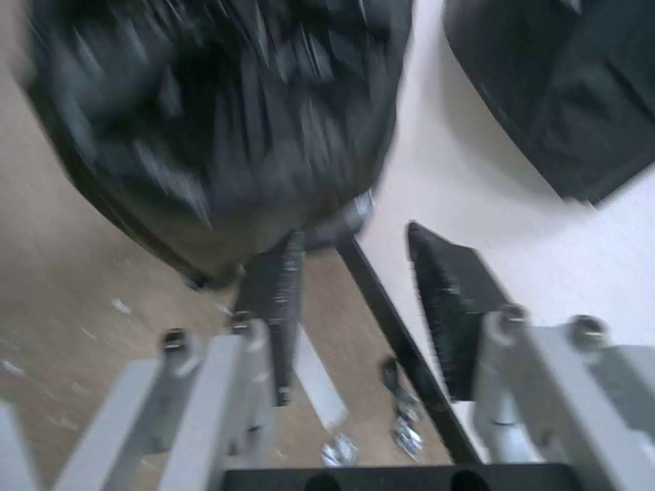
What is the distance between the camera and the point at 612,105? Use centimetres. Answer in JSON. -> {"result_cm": 24.6}
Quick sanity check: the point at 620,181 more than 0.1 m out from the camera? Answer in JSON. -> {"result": true}
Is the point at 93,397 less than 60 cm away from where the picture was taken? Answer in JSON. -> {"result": true}
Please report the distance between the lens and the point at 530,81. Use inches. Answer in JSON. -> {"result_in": 10.7}
